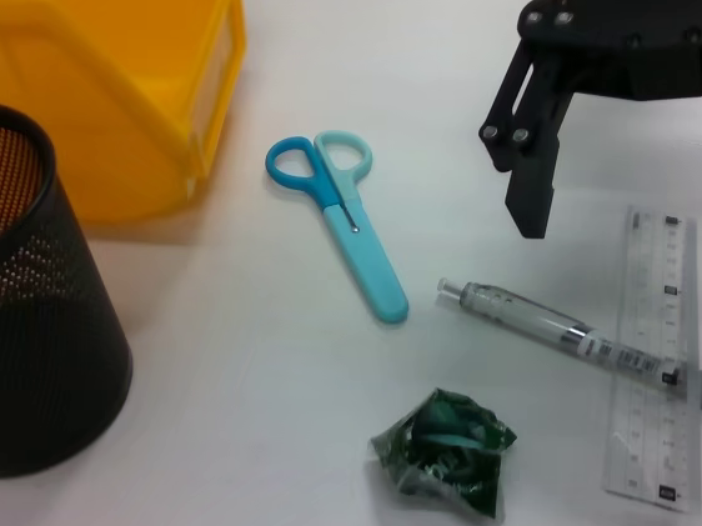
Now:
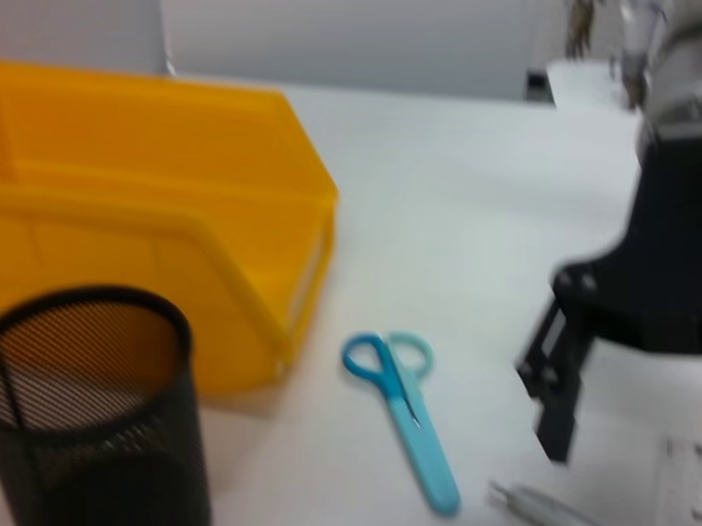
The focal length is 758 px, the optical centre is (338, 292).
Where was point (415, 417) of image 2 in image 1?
[353, 224]
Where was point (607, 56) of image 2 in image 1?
out of view
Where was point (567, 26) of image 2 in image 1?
out of view
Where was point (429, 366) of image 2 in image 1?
[367, 166]
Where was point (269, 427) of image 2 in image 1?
[191, 255]
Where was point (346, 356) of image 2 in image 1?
[272, 167]
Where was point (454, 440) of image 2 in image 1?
[399, 244]
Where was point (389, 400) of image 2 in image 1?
[324, 209]
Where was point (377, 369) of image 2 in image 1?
[308, 175]
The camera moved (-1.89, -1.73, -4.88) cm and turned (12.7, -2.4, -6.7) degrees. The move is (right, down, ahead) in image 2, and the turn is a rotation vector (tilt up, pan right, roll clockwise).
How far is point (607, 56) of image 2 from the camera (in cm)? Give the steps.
Same point in image 1: out of view, so can't triangulate
Estimated depth ~ 232.8 cm
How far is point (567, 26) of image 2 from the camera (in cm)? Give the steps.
Same point in image 1: out of view, so can't triangulate
Estimated depth ~ 232.8 cm
